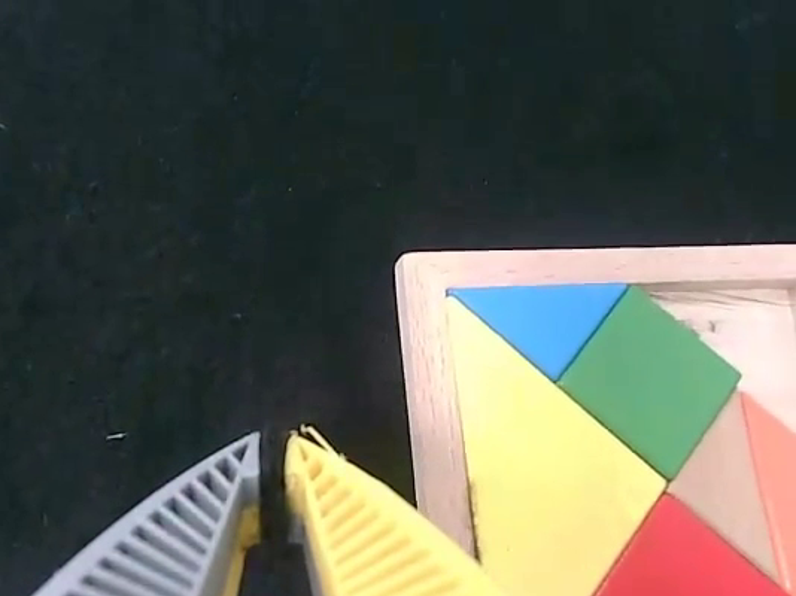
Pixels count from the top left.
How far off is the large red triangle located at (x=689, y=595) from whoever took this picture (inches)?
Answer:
6.5 inches.
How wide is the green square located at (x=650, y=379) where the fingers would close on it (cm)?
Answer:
3.7 centimetres.
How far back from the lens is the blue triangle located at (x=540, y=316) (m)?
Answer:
0.182 metres.
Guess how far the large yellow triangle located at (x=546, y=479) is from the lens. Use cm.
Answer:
17.0 centimetres.
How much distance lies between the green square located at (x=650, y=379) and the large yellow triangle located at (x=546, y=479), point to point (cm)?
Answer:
4.0 centimetres.
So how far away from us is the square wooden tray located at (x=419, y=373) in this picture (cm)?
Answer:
17.6 centimetres.
